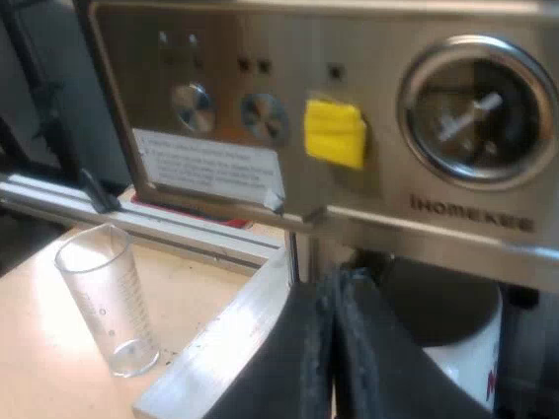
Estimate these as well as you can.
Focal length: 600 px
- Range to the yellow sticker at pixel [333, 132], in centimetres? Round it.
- 19 centimetres
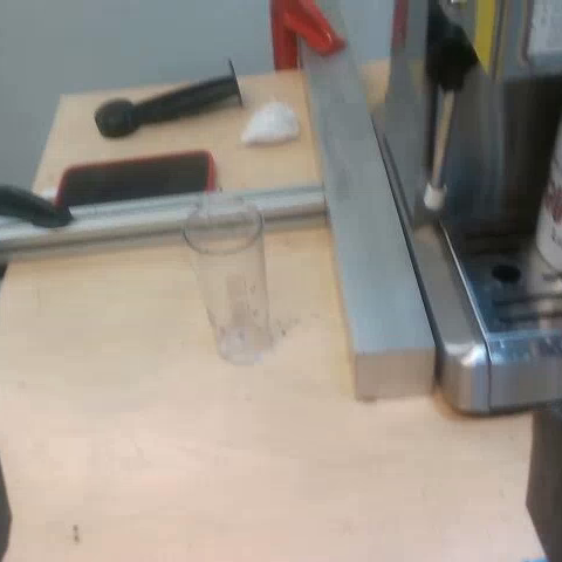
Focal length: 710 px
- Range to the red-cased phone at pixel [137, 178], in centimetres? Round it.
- 66 centimetres
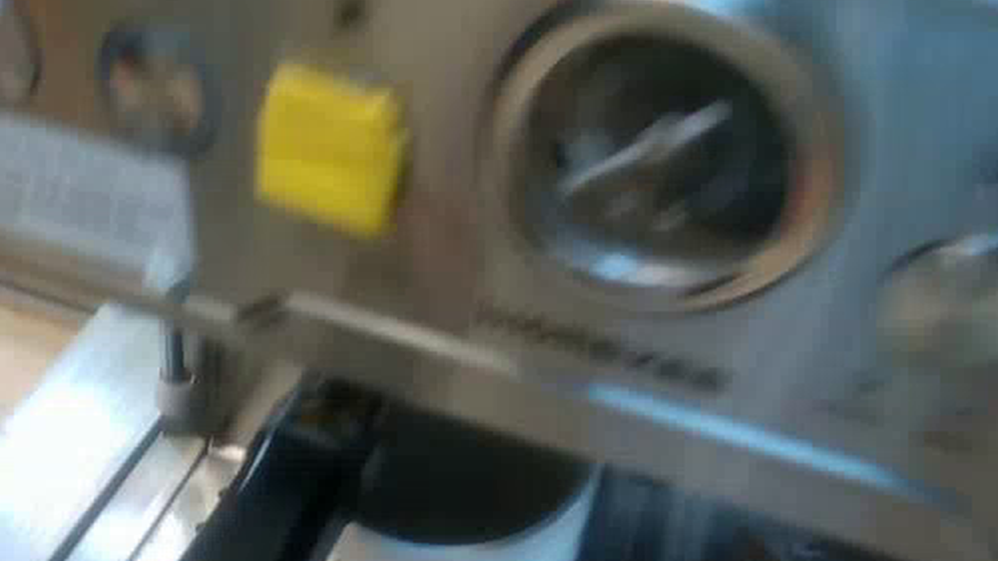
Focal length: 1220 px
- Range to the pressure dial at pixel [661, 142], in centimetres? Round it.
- 15 centimetres
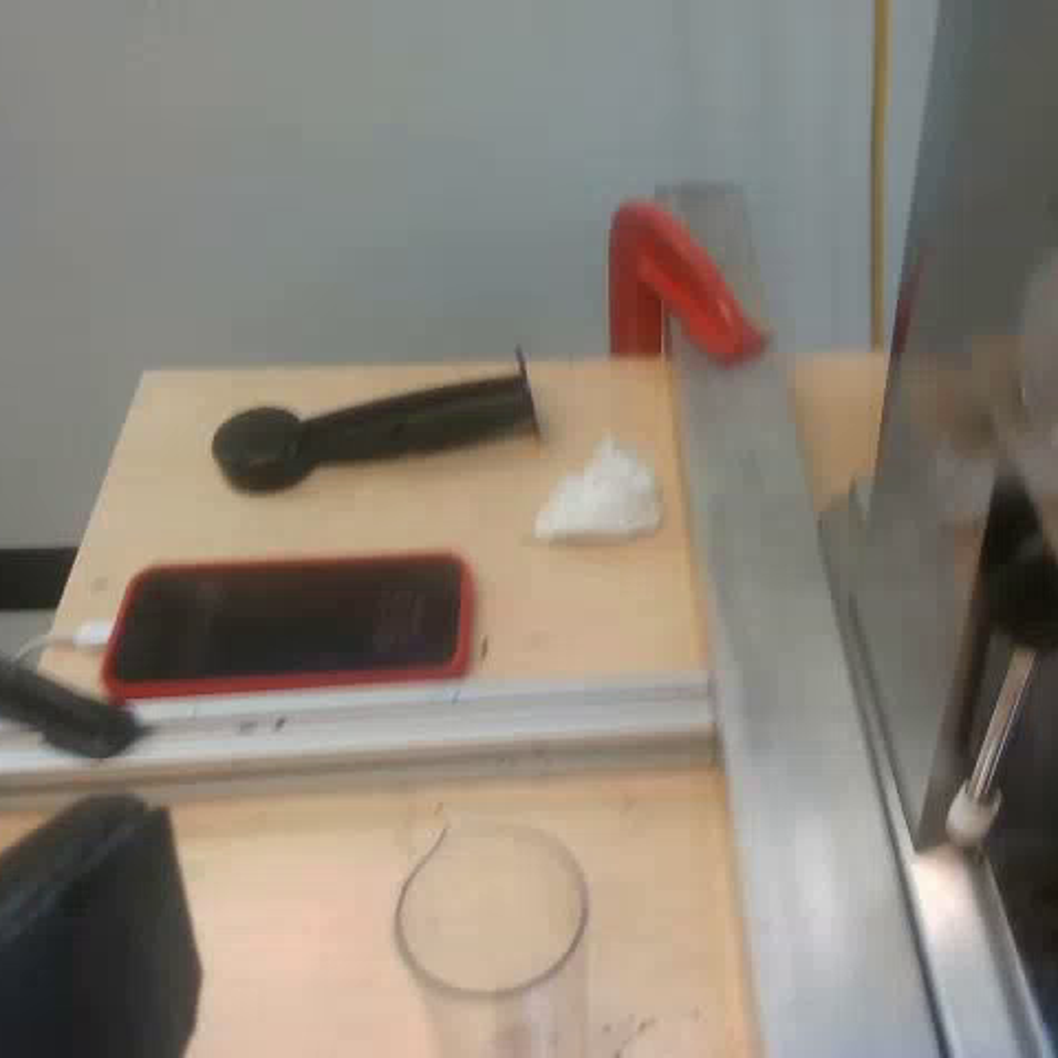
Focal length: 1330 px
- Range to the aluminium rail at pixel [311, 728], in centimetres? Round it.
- 50 centimetres
